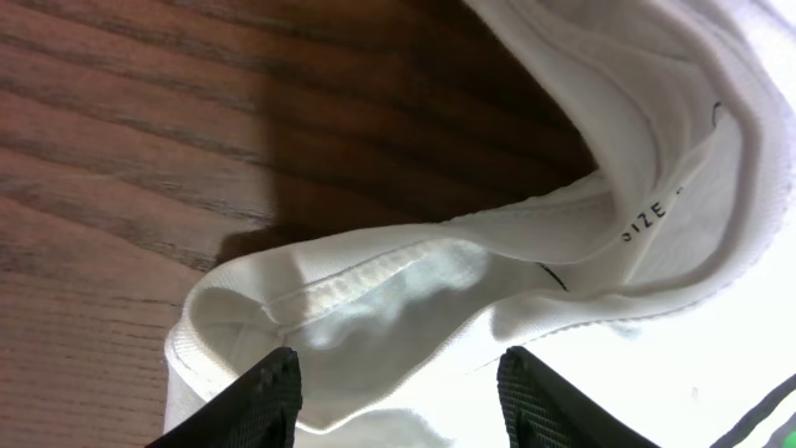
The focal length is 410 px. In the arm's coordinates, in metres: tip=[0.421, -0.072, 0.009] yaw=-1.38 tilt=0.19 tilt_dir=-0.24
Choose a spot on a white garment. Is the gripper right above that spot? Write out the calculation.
White garment: pixel (399, 304)
Where the gripper would land: (393, 331)
Offset right in the image ≈ 0.002 m
Offset up in the image ≈ 0.008 m
Image right, in the arm's axes = (cos(yaw), sin(yaw)) = (cos(-1.38), sin(-1.38)) = (0.190, -0.982)
Image up, in the arm's axes = (-sin(yaw), cos(yaw)) = (0.982, 0.190)
Move = offset right · image right + offset up · image up = 0.002 · (0.190, -0.982) + 0.008 · (0.982, 0.190) = (0.008, 0.000) m
Target = tip + move = (0.421, -0.072) + (0.008, 0.000) = (0.429, -0.072) m
Length of the move = √(0.008² + 0.000²) = 0.008 m
Lined up (within 0.02 m)? 0.008 < 0.02, so yes
